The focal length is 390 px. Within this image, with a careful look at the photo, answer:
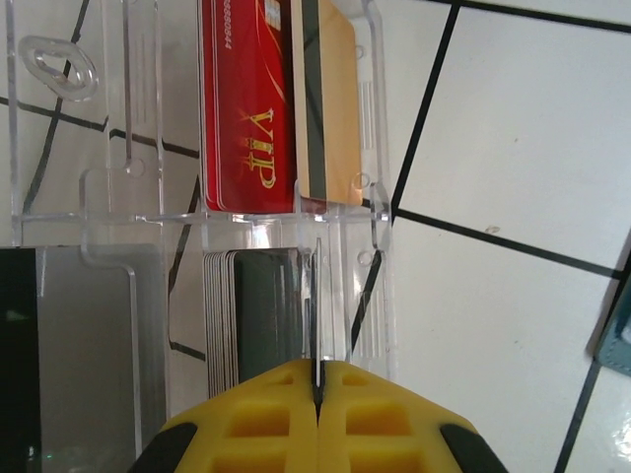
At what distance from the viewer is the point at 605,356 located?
15.9 centimetres

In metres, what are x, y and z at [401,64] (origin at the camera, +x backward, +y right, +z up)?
(-0.181, 0.041, 0.081)

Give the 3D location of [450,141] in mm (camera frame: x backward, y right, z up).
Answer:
(-176, 62, 44)

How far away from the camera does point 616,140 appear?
0.530ft

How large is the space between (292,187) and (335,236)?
0.047m

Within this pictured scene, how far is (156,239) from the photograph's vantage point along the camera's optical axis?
0.207 m

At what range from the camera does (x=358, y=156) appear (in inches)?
7.13

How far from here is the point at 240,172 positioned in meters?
0.128

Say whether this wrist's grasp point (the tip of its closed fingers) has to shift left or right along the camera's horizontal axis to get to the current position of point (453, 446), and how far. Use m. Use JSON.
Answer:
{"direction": "right", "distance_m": 0.019}

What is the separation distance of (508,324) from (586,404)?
44 mm

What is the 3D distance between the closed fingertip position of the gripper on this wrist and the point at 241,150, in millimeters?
76

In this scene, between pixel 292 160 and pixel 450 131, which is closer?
pixel 292 160

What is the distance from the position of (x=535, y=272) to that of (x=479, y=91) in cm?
8.4

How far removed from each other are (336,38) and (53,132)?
0.564 feet

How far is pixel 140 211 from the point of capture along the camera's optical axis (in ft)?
0.687

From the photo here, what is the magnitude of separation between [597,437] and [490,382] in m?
0.046

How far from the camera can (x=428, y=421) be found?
6.4cm

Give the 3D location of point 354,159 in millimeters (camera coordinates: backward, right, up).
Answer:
(-177, 18, 36)

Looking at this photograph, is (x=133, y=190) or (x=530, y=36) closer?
(x=530, y=36)

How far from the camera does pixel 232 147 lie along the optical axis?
126mm

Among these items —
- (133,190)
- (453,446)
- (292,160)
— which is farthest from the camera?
(133,190)

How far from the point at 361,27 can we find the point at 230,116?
0.099 meters

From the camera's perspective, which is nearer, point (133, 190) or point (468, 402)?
point (468, 402)

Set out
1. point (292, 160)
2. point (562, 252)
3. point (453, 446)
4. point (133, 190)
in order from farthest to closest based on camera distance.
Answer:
point (133, 190) > point (562, 252) > point (292, 160) > point (453, 446)

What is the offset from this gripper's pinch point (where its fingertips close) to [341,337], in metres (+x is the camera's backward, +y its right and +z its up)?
(-0.092, 0.012, -0.013)

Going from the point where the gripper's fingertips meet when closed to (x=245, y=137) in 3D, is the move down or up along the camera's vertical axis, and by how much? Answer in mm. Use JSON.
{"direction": "up", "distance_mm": 68}

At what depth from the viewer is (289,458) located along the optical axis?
0.055 m
